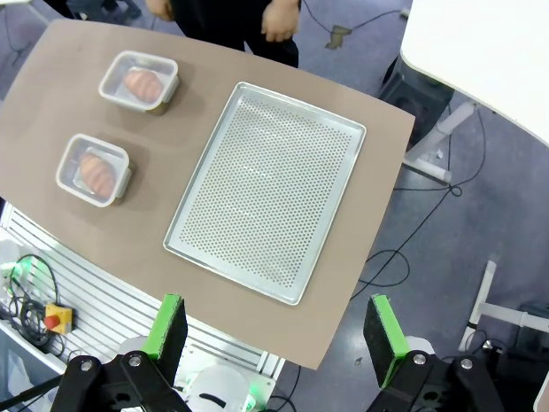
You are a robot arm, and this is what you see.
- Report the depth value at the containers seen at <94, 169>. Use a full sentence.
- The distance between the lens and the containers seen at <94, 169> is 0.661 m.
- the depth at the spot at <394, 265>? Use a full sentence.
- The depth of the spot at <394, 265> is 1.495 m.
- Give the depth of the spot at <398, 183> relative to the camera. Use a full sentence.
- Looking through the camera, the spot at <398, 183> is about 1.558 m away.
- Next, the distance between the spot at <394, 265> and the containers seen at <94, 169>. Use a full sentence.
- Measured in 3D, the distance from the spot at <394, 265> to the containers seen at <94, 169> is 1.364 m.
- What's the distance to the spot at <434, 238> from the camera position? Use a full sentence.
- Seen from the camera, the spot at <434, 238> lies at a depth of 1.500 m.
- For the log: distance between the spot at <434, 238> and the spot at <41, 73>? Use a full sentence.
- The spot at <41, 73> lies at a distance from the spot at <434, 238> of about 1.814 m.
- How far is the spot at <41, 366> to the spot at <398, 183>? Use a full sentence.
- The distance of the spot at <41, 366> from the spot at <398, 183> is about 1.706 m.
